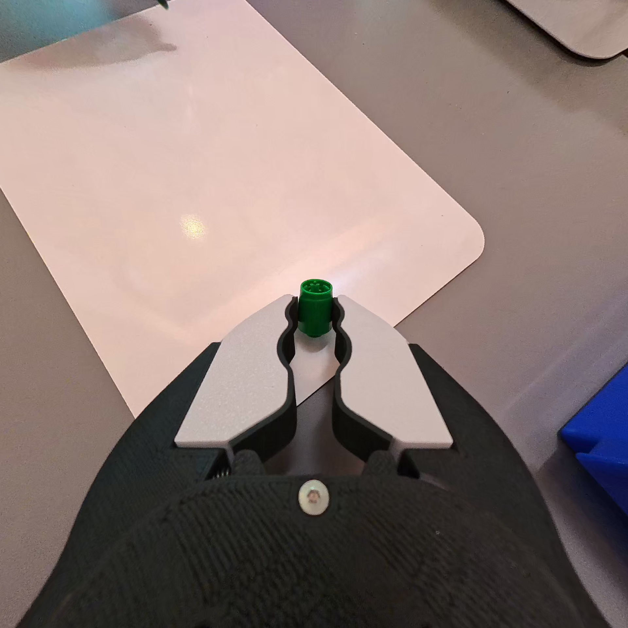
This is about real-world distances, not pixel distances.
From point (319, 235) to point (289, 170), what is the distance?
0.054m

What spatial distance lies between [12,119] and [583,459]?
0.379m

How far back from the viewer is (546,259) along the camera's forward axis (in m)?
0.171

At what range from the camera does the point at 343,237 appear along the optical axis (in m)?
0.168

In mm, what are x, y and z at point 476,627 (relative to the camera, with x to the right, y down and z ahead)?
(23, 44, 37)

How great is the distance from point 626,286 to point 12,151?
1.336 ft

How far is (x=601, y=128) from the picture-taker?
207 mm

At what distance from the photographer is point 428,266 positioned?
0.165m

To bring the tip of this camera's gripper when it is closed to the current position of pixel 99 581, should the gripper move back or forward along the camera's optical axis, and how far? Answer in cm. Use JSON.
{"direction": "back", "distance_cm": 10.5}

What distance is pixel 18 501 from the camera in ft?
0.396

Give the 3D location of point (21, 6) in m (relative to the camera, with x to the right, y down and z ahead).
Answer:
(-0.234, -0.246, 0.211)

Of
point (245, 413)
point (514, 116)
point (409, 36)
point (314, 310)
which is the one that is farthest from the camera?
point (409, 36)

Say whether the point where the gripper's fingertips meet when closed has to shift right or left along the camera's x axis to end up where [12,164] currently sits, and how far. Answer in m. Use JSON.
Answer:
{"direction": "left", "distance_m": 0.195}

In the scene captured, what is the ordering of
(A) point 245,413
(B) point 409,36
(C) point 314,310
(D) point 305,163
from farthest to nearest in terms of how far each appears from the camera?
(B) point 409,36 > (D) point 305,163 > (C) point 314,310 > (A) point 245,413

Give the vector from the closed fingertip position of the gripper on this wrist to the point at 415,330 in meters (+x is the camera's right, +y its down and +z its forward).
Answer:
(0.059, 0.017, 0.009)

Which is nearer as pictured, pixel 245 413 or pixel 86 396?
pixel 245 413

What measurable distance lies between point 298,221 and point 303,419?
0.389 feet

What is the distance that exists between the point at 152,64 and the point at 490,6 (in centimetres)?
30.6

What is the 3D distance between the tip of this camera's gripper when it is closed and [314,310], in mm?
22

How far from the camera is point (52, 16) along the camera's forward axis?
8.26 inches

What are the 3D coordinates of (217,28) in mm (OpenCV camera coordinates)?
(-79, -234, 216)

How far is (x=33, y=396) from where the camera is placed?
0.133 m

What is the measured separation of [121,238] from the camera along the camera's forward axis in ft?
0.523

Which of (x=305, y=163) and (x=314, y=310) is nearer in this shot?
(x=314, y=310)

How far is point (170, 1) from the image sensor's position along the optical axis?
0.729 ft

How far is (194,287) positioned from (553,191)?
0.253m

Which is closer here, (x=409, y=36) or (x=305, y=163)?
(x=305, y=163)
